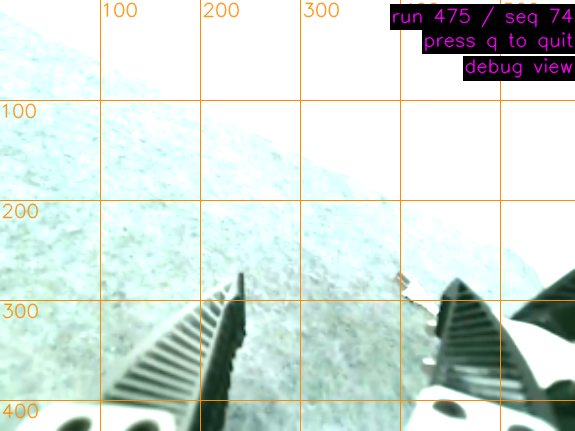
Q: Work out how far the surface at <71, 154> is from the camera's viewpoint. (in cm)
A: Close to 27.9 cm.
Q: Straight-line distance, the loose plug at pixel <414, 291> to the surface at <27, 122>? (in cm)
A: Looks like 36.2 cm.
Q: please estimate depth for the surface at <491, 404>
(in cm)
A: That's 7.7 cm.
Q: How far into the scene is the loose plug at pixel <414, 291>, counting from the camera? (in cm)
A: Approximately 41.2 cm.
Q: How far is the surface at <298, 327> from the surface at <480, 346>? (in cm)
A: I'd say 20.6 cm.
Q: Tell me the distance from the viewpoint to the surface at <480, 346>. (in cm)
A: It's 9.2 cm away.
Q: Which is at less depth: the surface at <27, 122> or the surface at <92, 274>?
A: The surface at <92, 274> is closer to the camera.
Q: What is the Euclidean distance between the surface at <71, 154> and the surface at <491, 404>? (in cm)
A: 28.5 cm
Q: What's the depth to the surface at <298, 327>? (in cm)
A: Around 28.9 cm.
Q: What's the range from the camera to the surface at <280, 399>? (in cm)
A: Roughly 24.0 cm from the viewpoint.
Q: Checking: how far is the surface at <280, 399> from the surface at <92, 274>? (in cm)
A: Close to 12.9 cm.
